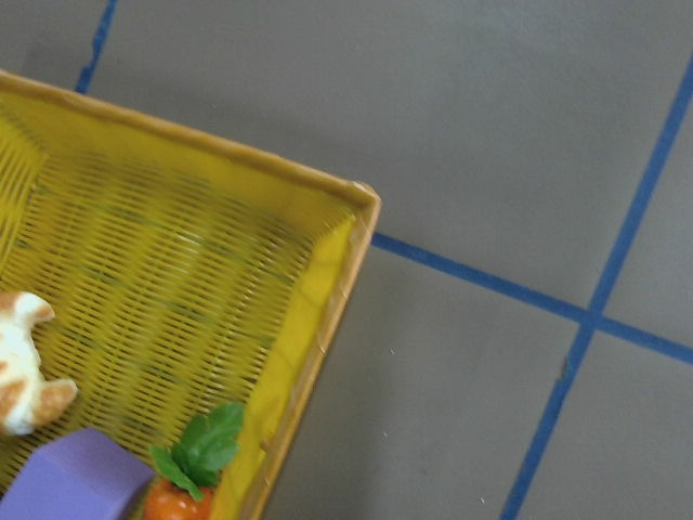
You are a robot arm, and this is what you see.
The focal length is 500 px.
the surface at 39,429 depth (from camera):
14.1 inches
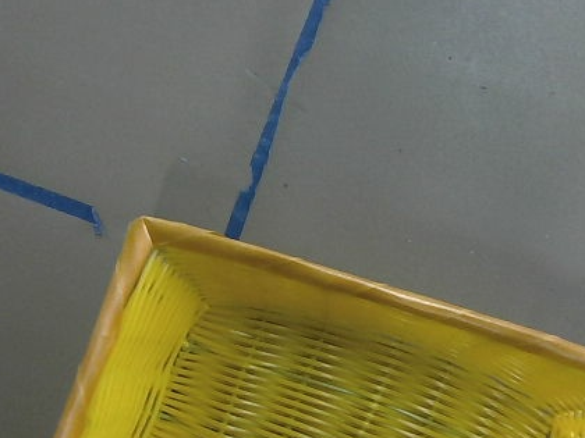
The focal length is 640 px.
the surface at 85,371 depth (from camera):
12.9 inches
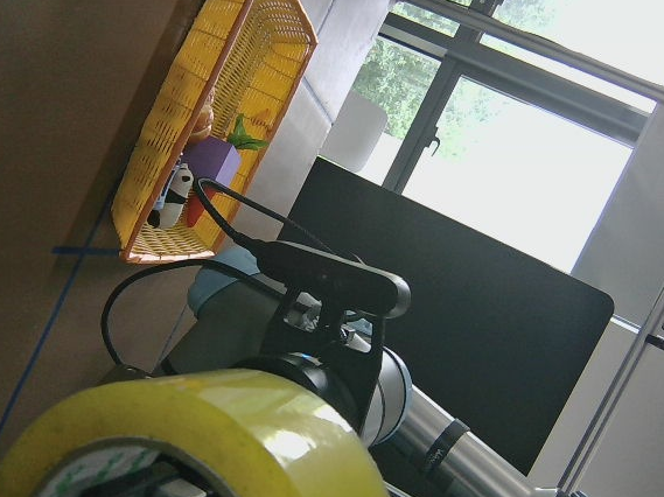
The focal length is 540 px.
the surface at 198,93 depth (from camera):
24.7 inches
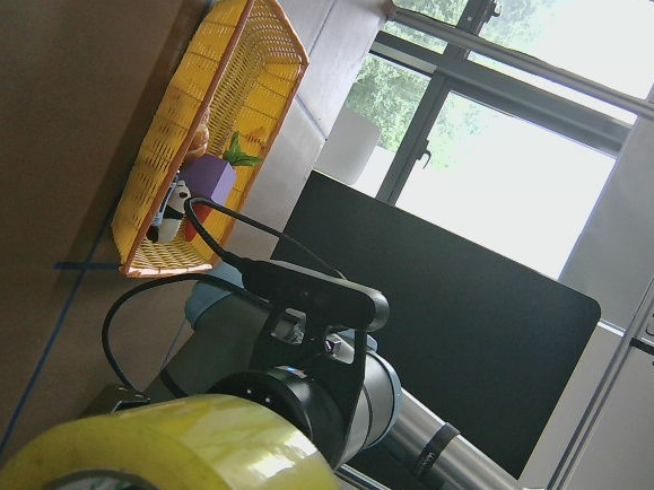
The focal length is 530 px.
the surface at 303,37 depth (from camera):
39.4 inches
